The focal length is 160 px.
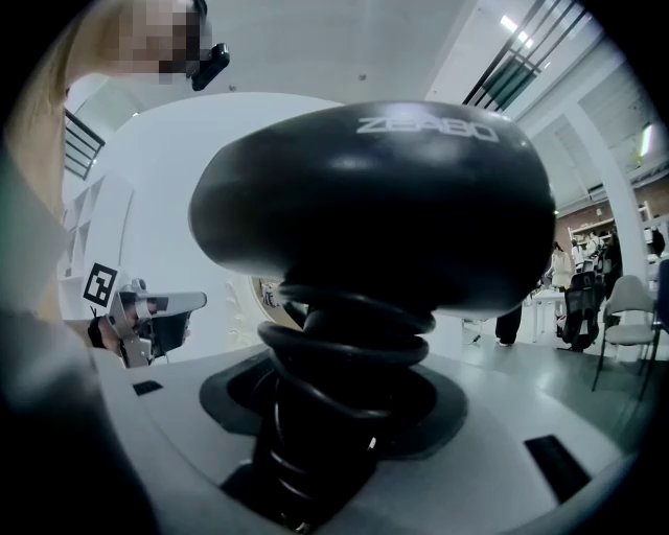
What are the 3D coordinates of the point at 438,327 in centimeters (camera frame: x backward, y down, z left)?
(-58.4, 26.3, -44.9)

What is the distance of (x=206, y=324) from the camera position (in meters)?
0.49

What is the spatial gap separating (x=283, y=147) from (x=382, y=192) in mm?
44

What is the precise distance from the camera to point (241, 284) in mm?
513

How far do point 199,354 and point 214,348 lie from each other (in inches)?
3.56

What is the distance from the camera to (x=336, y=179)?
0.163 feet

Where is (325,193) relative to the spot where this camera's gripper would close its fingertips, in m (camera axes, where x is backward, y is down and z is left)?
(0.054, -0.078, -0.004)

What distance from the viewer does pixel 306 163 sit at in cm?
5.1

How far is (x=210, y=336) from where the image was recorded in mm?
485

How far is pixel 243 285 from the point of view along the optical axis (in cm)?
51.2

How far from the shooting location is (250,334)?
1.640 feet

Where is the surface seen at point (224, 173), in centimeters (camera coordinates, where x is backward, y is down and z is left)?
(-6.3, -4.6, 5.5)

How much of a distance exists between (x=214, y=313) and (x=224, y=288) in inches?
4.16

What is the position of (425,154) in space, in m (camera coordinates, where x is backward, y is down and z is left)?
(-0.040, -0.036, -0.029)

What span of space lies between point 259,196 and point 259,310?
21.07 inches

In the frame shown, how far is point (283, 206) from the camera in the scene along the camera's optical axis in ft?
0.19

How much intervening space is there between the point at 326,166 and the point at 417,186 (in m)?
0.03

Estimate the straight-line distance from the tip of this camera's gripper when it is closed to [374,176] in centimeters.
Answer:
10.4

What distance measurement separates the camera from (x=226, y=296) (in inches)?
20.01
